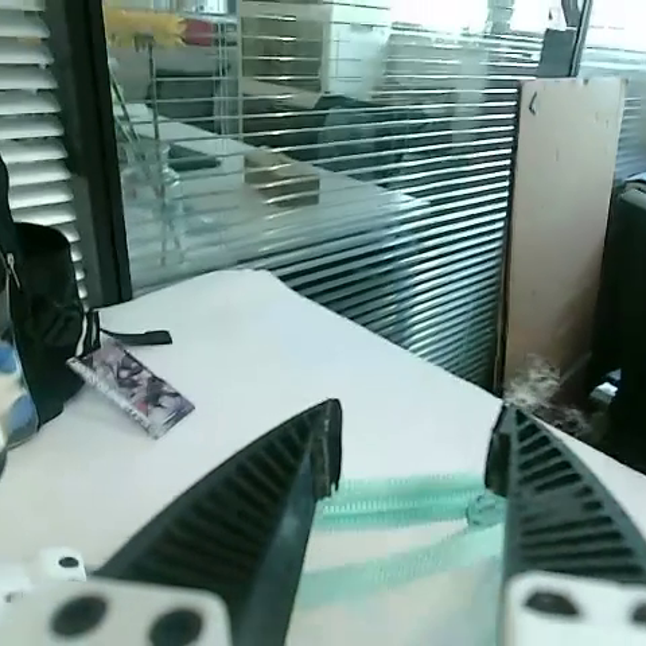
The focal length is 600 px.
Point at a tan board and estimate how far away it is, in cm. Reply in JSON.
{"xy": [560, 230], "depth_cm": 126.0}
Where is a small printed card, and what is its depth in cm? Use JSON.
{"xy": [129, 382], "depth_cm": 50.7}
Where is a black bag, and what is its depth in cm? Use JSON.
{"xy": [2, 308], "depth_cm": 42.6}
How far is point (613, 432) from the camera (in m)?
0.779
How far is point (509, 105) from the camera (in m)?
1.141
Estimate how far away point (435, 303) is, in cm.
117.6
